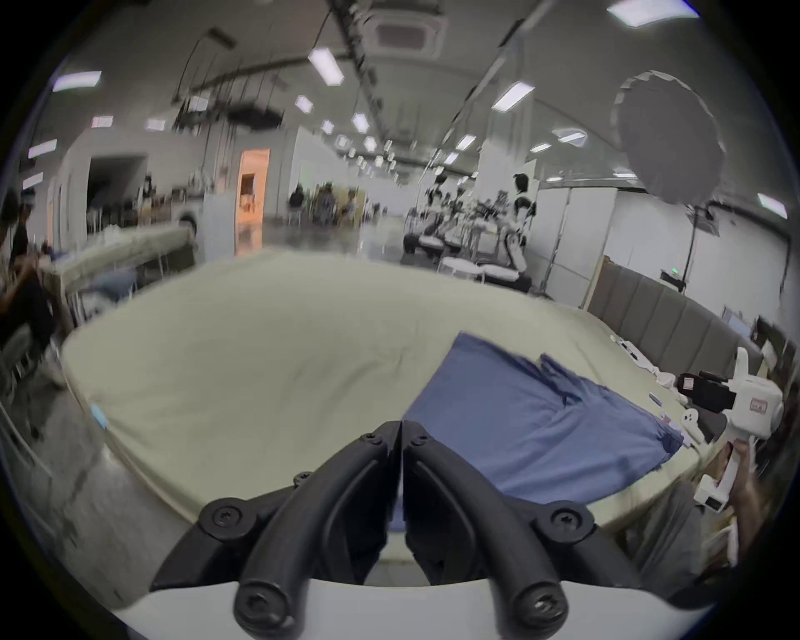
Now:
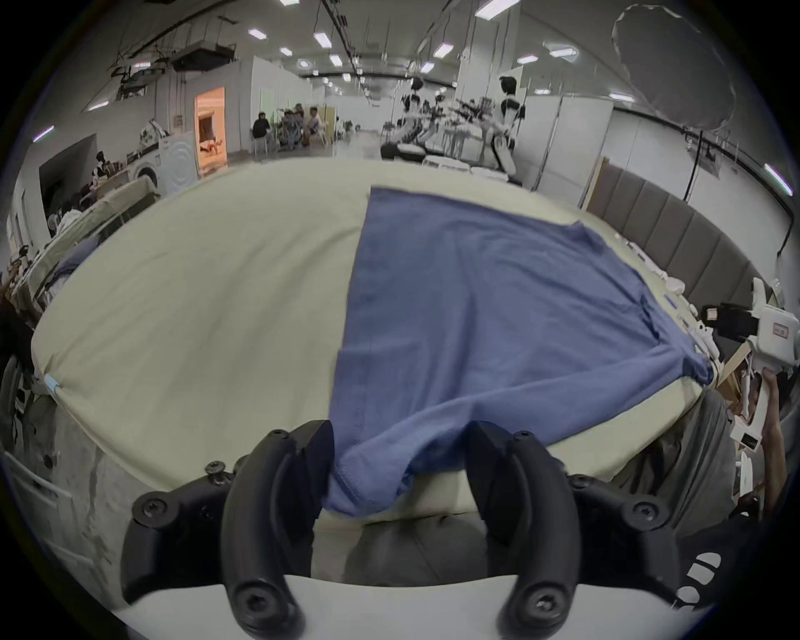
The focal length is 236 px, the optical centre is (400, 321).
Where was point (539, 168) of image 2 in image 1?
[549, 261]
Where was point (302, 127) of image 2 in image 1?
[335, 206]
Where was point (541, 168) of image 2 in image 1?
[550, 261]
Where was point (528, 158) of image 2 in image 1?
[539, 252]
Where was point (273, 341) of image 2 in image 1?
[317, 457]
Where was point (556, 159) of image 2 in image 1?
[565, 253]
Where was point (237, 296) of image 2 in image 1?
[288, 417]
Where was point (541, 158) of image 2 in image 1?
[551, 251]
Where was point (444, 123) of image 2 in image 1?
[463, 218]
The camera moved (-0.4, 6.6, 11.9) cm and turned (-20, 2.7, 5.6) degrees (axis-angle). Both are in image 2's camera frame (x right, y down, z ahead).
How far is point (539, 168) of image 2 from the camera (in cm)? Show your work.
In image 1: (549, 261)
Lens distortion: too large to triangulate
Depth by eye ≈ 265.6 cm
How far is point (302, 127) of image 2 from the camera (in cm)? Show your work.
In image 1: (335, 206)
Lens distortion: too large to triangulate
Depth by eye ≈ 437.5 cm
